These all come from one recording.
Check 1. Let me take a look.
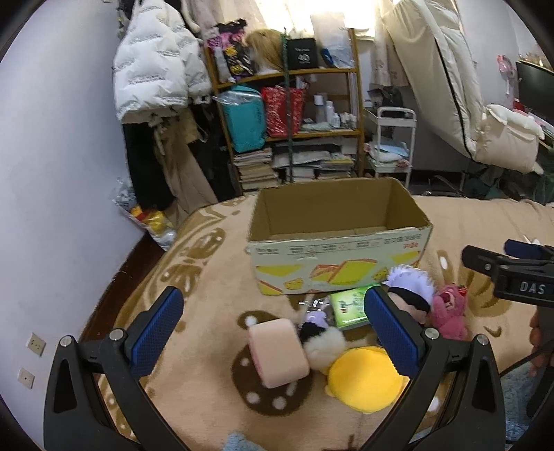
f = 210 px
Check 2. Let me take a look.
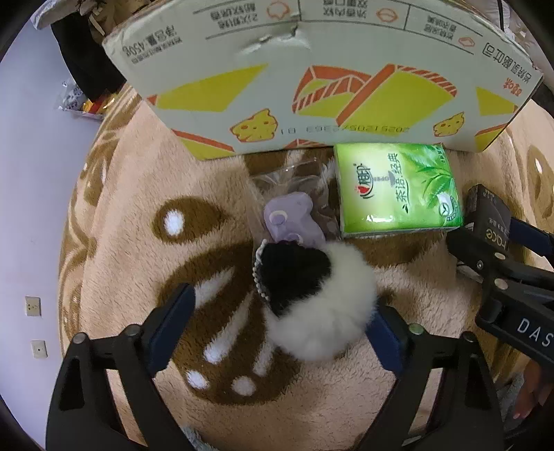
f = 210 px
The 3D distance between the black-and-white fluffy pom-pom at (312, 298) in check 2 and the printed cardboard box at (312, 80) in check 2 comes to 0.093 m.
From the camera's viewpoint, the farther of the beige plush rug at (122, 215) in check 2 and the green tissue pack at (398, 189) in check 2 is the beige plush rug.
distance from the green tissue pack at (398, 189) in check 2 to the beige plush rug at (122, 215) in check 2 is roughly 0.209 m
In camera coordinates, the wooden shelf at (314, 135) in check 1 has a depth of 0.963 m.
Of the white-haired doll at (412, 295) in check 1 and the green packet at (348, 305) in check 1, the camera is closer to the white-haired doll.
